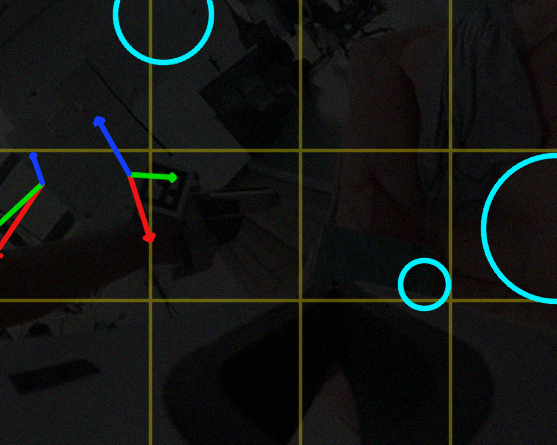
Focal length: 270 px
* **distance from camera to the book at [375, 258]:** 51.6cm
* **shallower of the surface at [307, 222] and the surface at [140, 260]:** the surface at [140, 260]
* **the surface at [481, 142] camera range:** 35.5cm
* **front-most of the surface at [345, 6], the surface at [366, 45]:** the surface at [366, 45]
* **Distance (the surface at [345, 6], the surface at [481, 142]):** 307.5cm
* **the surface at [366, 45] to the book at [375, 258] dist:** 46.2cm
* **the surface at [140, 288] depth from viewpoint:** 237.8cm
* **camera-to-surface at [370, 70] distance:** 48.6cm
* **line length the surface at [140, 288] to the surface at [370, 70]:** 253.1cm
